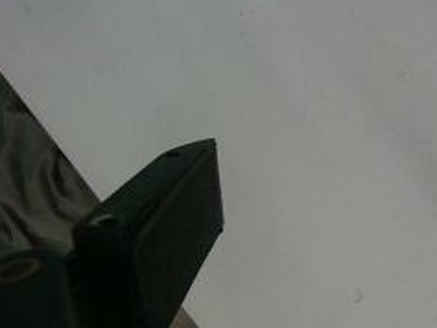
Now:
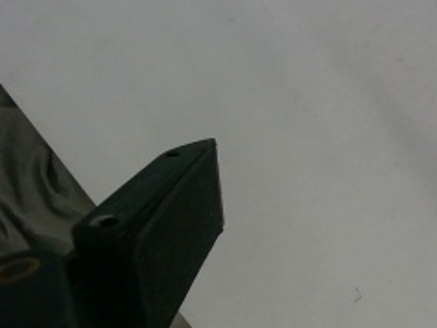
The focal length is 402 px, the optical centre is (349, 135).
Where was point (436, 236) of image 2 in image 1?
[433, 240]
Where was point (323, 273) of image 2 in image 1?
[326, 275]
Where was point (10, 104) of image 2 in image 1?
[17, 108]
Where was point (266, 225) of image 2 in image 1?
[272, 229]
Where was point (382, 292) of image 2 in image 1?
[382, 293]
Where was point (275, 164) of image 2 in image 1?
[282, 172]
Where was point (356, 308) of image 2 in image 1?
[357, 308]
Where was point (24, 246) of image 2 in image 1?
[27, 247]
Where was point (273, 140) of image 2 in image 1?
[280, 149]
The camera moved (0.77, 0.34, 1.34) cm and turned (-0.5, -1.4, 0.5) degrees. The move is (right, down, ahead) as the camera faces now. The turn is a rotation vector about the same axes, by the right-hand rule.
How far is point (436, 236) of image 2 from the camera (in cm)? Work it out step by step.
In image 1: (433, 240)
Lens distortion: small
Without the rotation = (433, 240) rotated by (0.5, 1.4, -0.5) degrees = (444, 236)
Shift in x = 444 - 436 = 8 px, too small to triangulate
Depth: about 22.7 cm
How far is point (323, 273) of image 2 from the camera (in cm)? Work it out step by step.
In image 1: (326, 275)
Lens distortion: small
Without the rotation = (326, 275) rotated by (0.5, 1.4, -0.5) degrees = (337, 271)
Shift in x = 337 - 323 = 14 px
Pixels from centre = 337 - 349 = -12 px
Depth = (focal length * move right - pixels from centre * move ahead) / shift = (402 * 0.77 - (-12) * 1.34) / 14 = (309.54 - (-16.08)) / 14 = 325.62 / 14 = 23.3 cm
